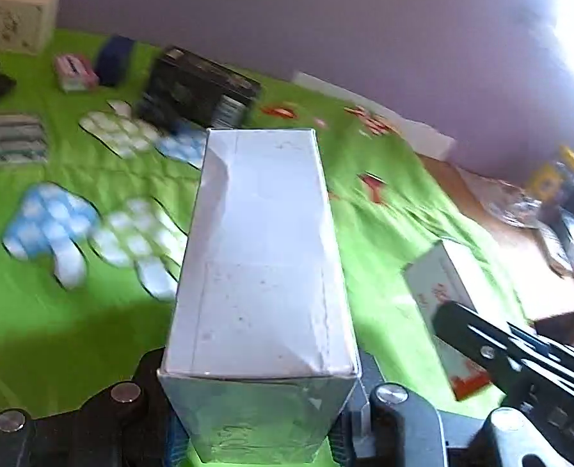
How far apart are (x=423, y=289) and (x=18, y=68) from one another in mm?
323

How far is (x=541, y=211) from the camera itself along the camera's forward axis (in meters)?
0.61

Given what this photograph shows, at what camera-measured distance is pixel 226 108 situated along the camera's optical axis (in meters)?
0.28

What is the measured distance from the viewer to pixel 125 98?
269 mm

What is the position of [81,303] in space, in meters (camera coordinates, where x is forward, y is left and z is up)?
(0.147, 0.085, -0.030)

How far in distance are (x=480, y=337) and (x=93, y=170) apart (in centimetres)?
21.5

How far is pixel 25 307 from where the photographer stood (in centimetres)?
13.3

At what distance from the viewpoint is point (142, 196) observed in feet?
0.68

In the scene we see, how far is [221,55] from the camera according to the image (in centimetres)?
39.0

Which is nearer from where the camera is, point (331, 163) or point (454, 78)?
point (331, 163)

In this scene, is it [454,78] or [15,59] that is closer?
[15,59]

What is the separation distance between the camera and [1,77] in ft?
0.69

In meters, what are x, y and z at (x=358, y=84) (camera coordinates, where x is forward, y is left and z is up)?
(0.467, -0.092, 0.185)

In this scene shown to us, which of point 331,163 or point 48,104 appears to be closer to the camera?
point 48,104

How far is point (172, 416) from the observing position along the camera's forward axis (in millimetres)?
77

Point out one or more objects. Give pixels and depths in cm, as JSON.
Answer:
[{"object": "white box", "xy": [263, 264], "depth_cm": 8.3}]

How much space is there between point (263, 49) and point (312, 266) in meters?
0.38

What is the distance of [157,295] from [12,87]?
0.651ft
